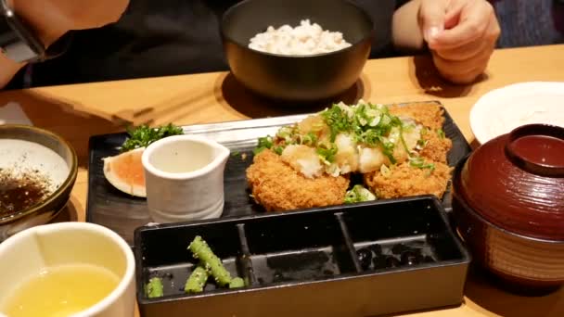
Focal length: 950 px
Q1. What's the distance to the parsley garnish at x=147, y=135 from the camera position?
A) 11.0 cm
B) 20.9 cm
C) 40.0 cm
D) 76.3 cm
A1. D

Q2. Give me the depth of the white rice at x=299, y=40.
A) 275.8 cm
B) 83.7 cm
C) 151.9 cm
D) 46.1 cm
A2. B

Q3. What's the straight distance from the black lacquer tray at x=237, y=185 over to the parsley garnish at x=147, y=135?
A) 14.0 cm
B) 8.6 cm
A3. B

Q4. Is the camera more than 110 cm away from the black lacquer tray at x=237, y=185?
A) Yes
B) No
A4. B

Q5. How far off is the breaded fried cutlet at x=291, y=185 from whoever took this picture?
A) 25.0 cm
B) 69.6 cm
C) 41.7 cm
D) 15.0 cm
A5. B

